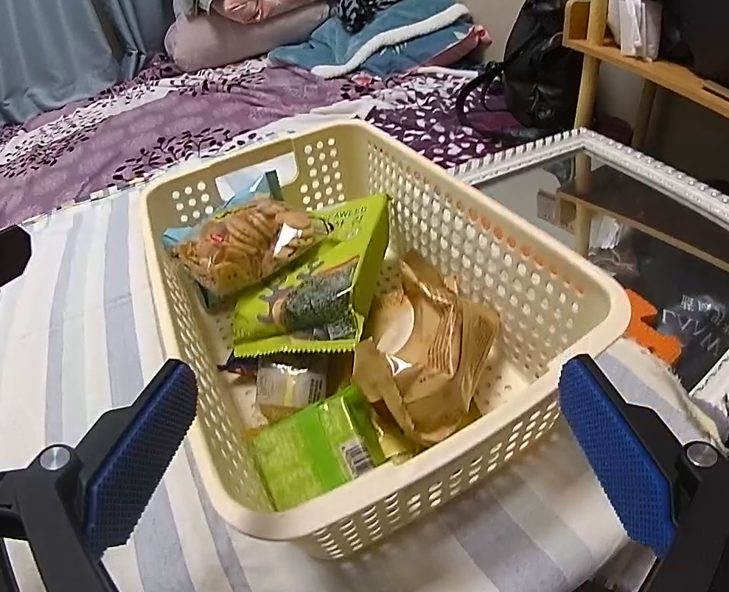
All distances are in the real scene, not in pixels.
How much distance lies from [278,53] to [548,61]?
829 mm

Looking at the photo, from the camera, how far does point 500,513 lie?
0.217 metres

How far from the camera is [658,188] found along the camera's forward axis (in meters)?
0.458

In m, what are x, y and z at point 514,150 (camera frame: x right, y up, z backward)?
(0.195, 0.185, -0.544)

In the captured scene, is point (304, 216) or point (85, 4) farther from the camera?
point (85, 4)

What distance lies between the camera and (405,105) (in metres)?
0.904

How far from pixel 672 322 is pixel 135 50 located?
1688mm

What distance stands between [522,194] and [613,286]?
320 millimetres

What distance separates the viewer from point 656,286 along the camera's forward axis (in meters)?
0.341

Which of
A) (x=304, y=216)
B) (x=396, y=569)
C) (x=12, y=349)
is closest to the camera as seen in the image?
(x=396, y=569)

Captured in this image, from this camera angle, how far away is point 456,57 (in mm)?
1092

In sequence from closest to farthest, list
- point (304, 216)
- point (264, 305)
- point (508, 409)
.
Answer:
1. point (508, 409)
2. point (264, 305)
3. point (304, 216)

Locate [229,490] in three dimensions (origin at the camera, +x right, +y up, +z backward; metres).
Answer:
(-0.047, -0.070, -0.146)

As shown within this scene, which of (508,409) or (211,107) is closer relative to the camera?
(508,409)

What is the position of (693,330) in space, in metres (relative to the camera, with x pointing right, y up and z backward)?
(0.263, -0.038, -0.295)

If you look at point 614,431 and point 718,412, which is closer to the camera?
point 614,431

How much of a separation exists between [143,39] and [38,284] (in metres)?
1.347

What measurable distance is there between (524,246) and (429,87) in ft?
2.970

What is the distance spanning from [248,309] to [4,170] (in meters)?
1.147

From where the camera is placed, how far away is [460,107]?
0.833 meters

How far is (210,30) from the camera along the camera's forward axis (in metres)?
1.181

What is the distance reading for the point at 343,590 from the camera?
0.195 meters

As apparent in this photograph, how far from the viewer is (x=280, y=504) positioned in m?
0.206
